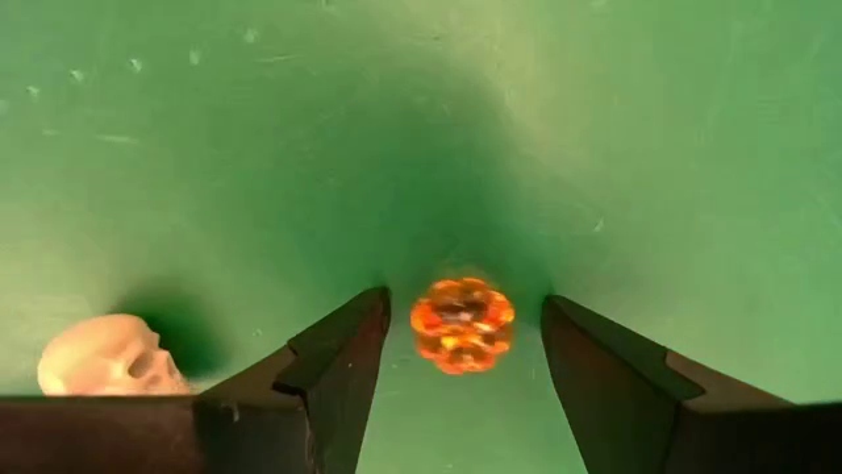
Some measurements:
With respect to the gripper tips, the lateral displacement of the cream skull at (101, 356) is 0.08 m to the left.
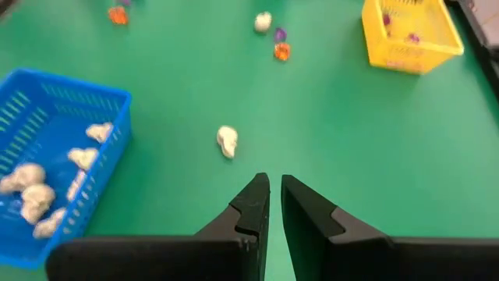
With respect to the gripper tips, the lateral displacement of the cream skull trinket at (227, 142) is 0.04 m to the left.
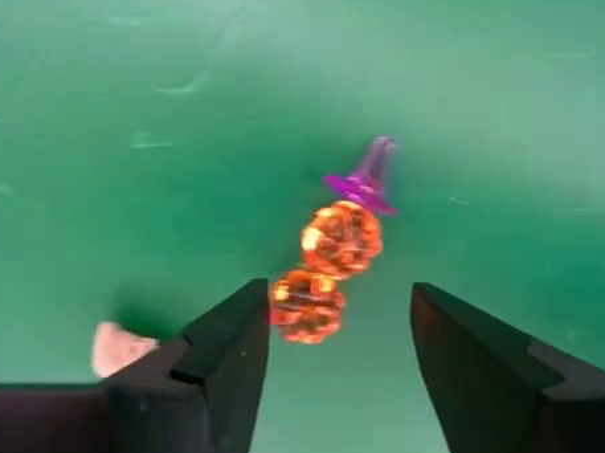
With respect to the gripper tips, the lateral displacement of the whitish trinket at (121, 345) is 0.07 m to the left.
